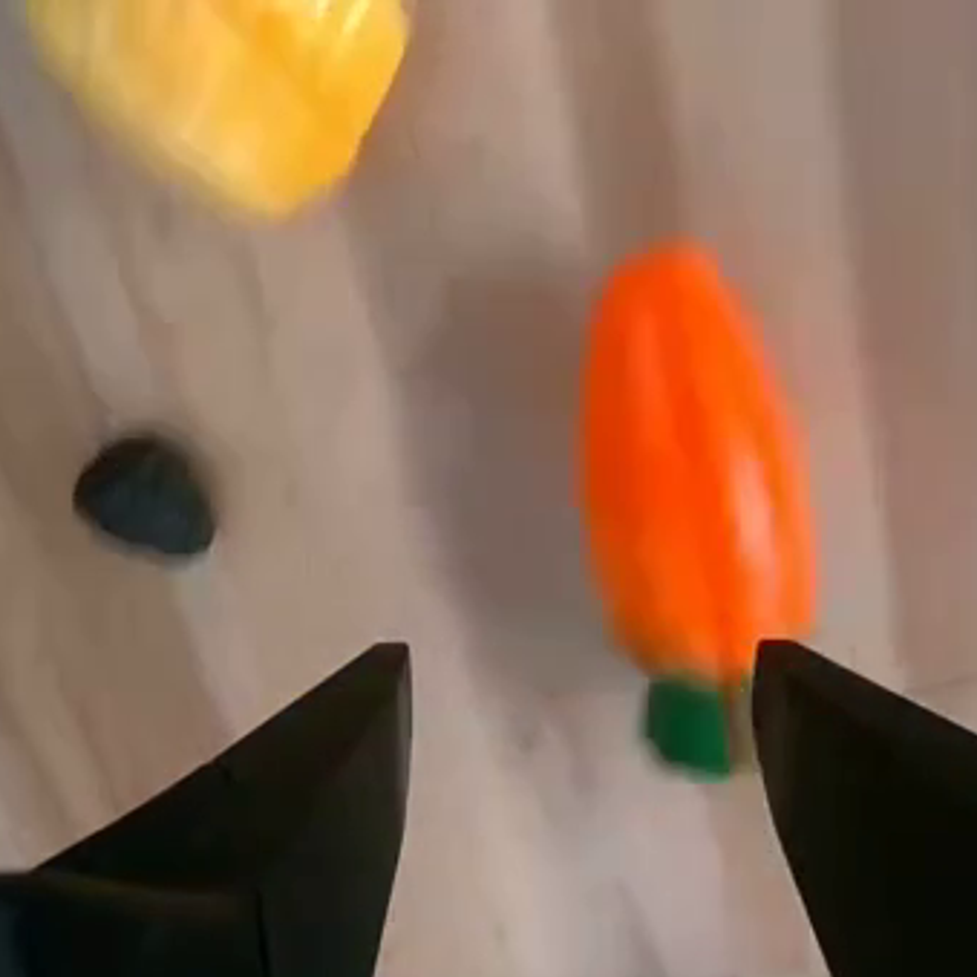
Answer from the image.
**Question:** Set the gripper width for the orange carrot at (x=698, y=497): how wide is it?
A. 2.0 cm
B. 7.1 cm
C. 3.8 cm
**Answer:** C.

**Question:** Along its longest axis, how long is the orange carrot at (x=698, y=497)?
A. 9.1 cm
B. 4.3 cm
**Answer:** A.

